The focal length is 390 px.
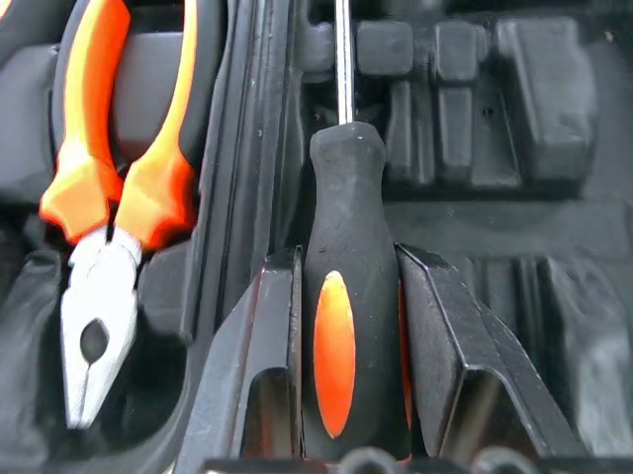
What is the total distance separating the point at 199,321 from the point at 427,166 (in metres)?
0.074

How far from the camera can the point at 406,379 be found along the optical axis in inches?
2.99

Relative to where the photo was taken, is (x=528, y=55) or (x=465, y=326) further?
(x=528, y=55)

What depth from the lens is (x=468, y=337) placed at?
61 millimetres

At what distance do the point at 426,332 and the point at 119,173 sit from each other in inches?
4.03

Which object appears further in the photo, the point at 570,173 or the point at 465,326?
the point at 570,173

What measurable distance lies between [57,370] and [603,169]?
0.541 ft

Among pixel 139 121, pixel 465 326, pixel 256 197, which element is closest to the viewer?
pixel 465 326

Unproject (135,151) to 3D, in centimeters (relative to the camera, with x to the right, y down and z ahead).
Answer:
(-5.7, -2.7, 12.2)

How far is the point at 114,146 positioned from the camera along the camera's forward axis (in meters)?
0.123

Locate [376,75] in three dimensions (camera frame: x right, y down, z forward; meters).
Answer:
(0.017, -0.047, 0.114)

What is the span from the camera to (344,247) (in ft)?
0.283

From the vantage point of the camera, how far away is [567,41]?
11.0cm

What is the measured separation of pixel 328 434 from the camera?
0.074 m

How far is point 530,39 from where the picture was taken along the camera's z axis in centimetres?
11.2

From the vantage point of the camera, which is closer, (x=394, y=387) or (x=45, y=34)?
(x=394, y=387)

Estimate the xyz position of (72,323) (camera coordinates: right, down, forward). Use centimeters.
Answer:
(-6.5, 2.3, 10.3)

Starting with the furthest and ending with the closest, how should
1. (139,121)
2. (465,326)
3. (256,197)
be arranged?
(139,121)
(256,197)
(465,326)

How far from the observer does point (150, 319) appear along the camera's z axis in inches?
4.01

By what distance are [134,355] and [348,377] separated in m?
0.061

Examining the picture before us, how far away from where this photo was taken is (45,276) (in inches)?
4.34

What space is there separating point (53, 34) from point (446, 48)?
130mm
